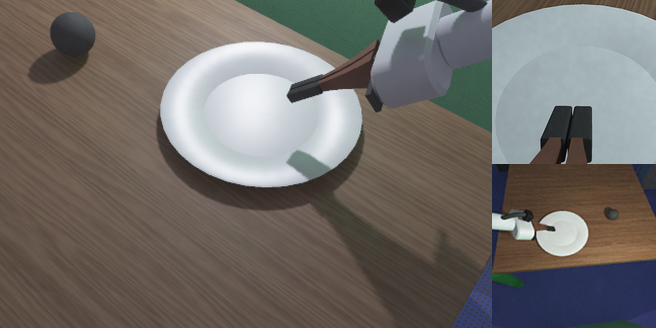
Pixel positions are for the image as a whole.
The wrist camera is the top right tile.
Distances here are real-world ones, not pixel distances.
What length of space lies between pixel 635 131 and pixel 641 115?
0.01 metres

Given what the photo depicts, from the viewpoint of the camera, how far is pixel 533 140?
0.19m

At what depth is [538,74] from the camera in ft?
0.76

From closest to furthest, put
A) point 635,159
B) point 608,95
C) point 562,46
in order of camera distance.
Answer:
point 635,159
point 608,95
point 562,46

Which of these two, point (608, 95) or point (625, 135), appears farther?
point (608, 95)

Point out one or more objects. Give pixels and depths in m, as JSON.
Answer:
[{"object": "plate", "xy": [597, 69], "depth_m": 0.231}]

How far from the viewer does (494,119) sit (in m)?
0.20

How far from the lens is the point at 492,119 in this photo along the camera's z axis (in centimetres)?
20.4

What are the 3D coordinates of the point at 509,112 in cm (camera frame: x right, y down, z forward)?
(-5.2, 2.5, 20.8)

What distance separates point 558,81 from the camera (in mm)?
224

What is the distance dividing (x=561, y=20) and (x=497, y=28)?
0.207 feet

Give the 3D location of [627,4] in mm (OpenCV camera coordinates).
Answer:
(63, -92, 294)

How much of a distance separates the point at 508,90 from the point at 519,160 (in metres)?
0.06

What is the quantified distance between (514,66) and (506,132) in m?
0.07

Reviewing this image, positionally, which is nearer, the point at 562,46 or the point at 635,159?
the point at 635,159

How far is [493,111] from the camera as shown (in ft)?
0.68

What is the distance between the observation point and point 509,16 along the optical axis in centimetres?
28.6

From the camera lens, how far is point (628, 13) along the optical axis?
261mm
